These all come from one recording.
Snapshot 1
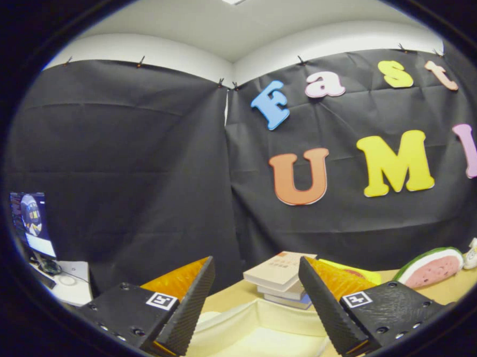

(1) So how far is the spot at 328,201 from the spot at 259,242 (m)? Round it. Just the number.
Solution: 0.49
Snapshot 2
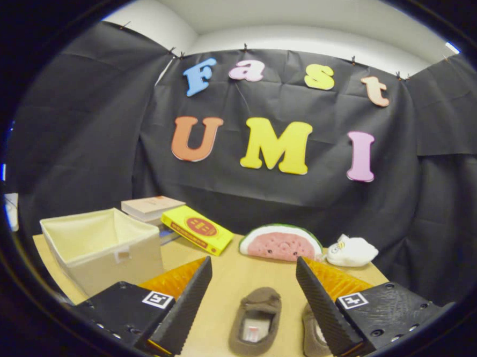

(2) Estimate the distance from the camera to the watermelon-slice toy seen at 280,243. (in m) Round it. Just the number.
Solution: 0.54
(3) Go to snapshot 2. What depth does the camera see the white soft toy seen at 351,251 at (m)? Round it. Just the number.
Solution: 0.45
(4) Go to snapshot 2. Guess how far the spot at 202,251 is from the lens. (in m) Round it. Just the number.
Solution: 0.57
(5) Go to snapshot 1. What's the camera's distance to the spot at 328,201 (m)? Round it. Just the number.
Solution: 0.74
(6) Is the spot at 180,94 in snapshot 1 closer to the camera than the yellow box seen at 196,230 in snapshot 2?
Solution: no
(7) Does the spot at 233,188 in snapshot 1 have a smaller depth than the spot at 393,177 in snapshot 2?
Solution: no
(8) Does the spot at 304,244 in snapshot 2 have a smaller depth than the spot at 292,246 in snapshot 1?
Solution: yes
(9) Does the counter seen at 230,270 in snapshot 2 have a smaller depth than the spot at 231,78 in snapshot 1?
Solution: yes
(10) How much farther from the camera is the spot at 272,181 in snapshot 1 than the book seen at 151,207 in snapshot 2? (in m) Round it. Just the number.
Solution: 0.29
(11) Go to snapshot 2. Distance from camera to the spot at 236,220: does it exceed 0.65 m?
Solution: yes
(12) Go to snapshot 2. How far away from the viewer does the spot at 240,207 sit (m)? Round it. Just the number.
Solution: 0.90
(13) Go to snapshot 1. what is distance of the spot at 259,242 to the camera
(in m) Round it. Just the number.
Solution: 0.97
